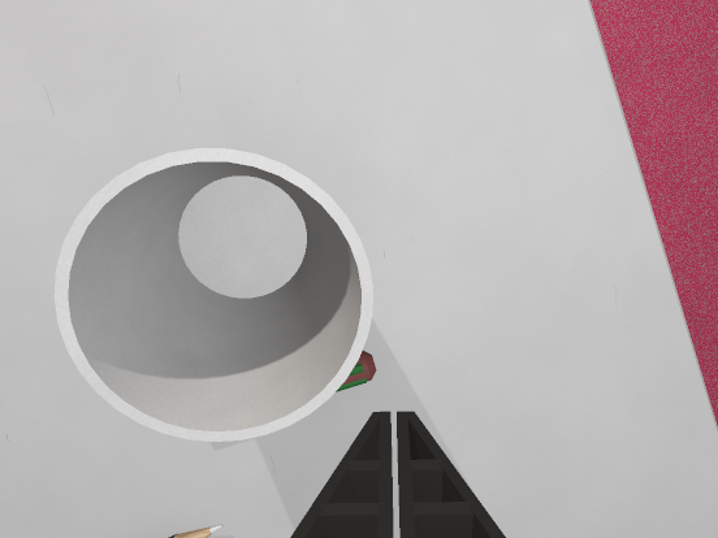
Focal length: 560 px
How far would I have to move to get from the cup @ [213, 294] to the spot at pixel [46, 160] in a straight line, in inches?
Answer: 2.9
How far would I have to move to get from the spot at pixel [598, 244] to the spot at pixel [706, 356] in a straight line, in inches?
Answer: 41.5
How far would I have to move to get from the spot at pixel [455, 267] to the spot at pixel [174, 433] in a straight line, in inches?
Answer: 5.0
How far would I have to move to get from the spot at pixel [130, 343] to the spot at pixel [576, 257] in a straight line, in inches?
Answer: 6.8
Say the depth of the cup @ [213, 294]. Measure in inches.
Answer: 8.3
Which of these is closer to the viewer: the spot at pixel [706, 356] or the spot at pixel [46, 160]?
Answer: spot at pixel [46, 160]
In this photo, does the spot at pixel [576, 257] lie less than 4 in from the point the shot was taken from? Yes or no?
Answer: no
